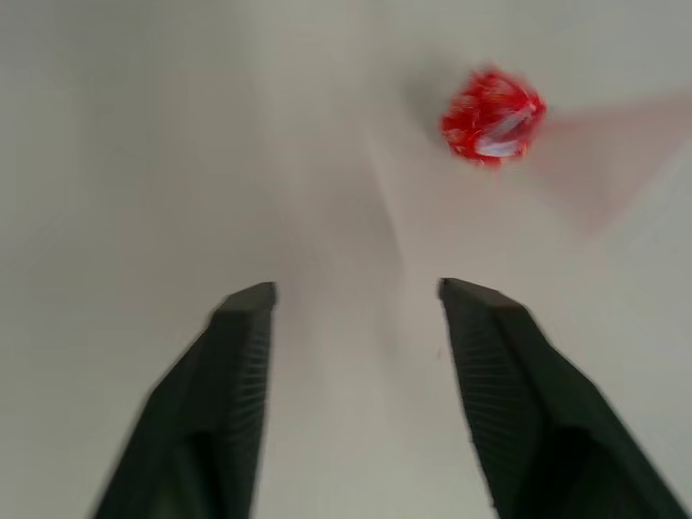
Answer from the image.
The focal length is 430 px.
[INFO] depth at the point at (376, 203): 0.137 m.
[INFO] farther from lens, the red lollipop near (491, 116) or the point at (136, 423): The red lollipop near (491, 116).
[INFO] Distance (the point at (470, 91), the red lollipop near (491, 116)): 0.011 m.
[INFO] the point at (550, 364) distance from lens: 0.066 m.
